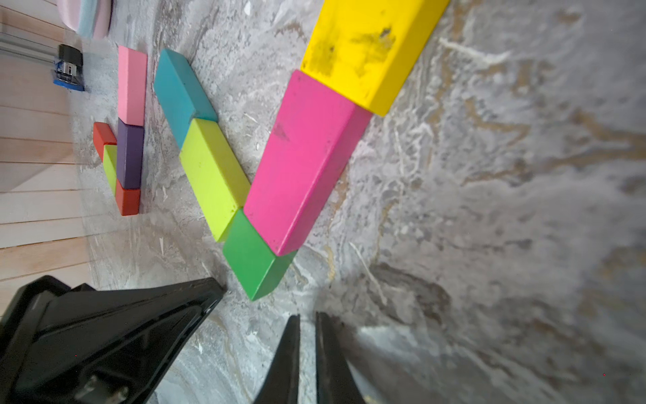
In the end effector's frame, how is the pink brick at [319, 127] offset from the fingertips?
0.002 m right / 0.074 m up / 0.014 m forward

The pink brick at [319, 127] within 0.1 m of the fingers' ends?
Yes

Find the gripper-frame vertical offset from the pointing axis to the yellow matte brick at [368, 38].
0.097 m up

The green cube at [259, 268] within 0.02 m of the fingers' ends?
No

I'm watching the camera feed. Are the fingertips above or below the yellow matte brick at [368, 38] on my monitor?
Below

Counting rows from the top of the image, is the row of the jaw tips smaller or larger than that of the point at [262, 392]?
Smaller

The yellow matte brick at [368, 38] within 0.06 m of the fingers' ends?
No

